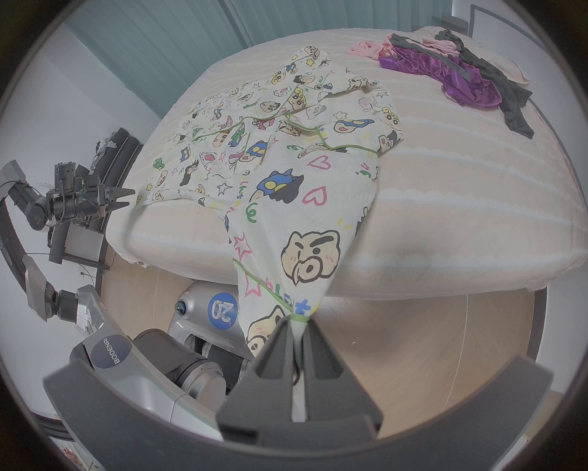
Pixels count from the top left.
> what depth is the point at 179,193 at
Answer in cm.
24.7
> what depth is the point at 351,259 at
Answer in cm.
16.3
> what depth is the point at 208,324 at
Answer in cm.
35.5
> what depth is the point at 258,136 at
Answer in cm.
22.3
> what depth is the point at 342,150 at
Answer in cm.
16.2
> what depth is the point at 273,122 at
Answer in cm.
23.8
